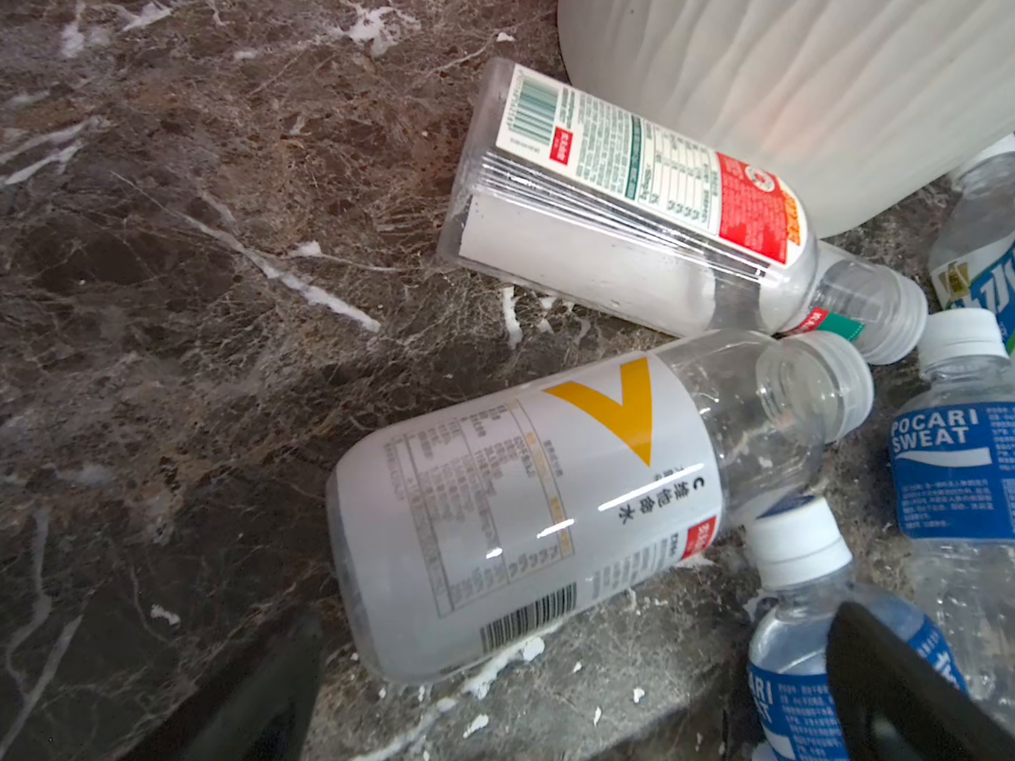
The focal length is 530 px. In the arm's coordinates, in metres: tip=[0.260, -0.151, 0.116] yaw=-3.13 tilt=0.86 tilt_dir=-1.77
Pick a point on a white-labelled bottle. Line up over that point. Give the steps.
White-labelled bottle: at (510, 506)
Where the gripper would land: (525, 610)
Error right in the picture ≈ -0.006 m
Error up in the picture ≈ 0.023 m
Picture right, in the arm's axes = (cos(yaw), sin(yaw)) = (cos(-3.13), sin(-3.13)) = (-1.000, -0.012)
Picture up, in the arm's axes = (-sin(yaw), cos(yaw)) = (0.012, -1.000)
Move = error right × picture right + error up × picture up = -0.006 × (-1.000, -0.012) + 0.023 × (0.012, -1.000) = (0.006, -0.023) m
Target = tip + move = (0.260, -0.151) + (0.006, -0.023) = (0.266, -0.174) m
Distance to move = √(0.006² + (-0.023)²) = 0.024 m
Already lined up (within 0.02 m)? 0.024 ≥ 0.02, so no
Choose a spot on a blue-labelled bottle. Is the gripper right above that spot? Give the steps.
Blue-labelled bottle: at (795, 541)
Where the gripper would land: (525, 610)
Error right in the picture ≈ 0.094 m
Error up in the picture ≈ 0.015 m
Picture right, in the arm's axes = (cos(yaw), sin(yaw)) = (cos(-3.13), sin(-3.13)) = (-1.000, -0.012)
Picture up, in the arm's axes = (-sin(yaw), cos(yaw)) = (0.012, -1.000)
Move = error right × picture right + error up × picture up = 0.094 × (-1.000, -0.012) + 0.015 × (0.012, -1.000) = (-0.094, -0.016) m
Target = tip + move = (0.260, -0.151) + (-0.094, -0.016) = (0.166, -0.167) m
Distance to move = √((-0.094)² + (-0.016)²) = 0.095 m
Lined up (within 0.02 m)? 0.095 ≥ 0.02, so no
